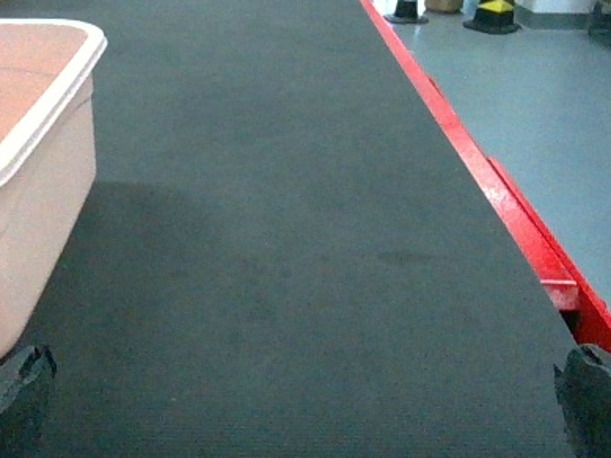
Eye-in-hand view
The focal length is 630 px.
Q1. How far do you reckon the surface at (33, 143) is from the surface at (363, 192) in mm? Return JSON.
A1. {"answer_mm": 337}

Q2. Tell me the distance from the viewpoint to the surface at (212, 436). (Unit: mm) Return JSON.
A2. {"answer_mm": 356}

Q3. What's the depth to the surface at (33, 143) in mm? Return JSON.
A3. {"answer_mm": 338}

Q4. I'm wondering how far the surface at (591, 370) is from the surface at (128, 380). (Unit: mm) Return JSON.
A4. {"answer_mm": 333}

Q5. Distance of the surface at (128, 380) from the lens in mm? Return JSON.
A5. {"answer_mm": 381}

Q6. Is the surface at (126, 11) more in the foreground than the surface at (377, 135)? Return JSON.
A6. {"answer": false}

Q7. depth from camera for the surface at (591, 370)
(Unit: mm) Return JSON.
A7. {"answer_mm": 94}

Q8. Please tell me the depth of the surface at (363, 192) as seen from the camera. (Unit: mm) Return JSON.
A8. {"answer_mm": 604}

